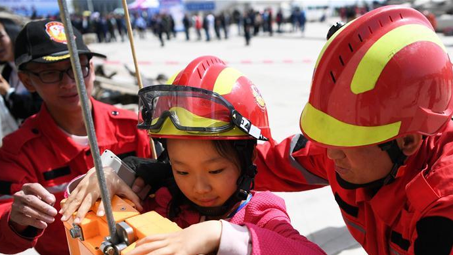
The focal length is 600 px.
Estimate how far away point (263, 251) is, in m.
0.88
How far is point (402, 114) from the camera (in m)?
0.99
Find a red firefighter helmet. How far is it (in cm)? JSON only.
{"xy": [380, 81], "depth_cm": 97.6}
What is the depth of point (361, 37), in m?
0.99
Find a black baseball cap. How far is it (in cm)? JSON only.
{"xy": [46, 43], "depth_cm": 143.1}
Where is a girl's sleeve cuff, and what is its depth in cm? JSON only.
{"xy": [235, 245], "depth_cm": 85.4}
